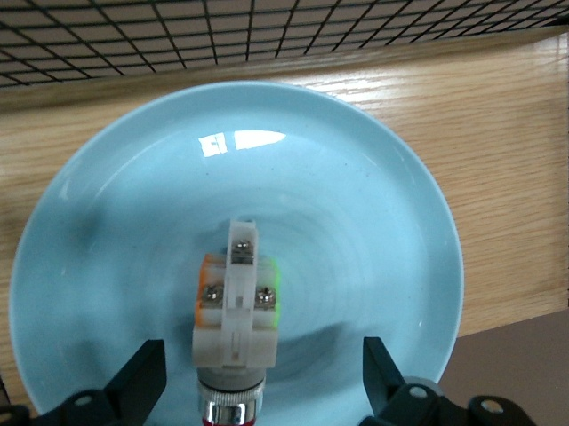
Quick one: depth of the plate at (373, 212)? (in cm) 15.9 centimetres
What's the distance to the spot at pixel (486, 179) from the camera position? (in cm) 17.4 centimetres
What is the depth value of the spot at pixel (96, 268)? (in cm) 14.2 centimetres
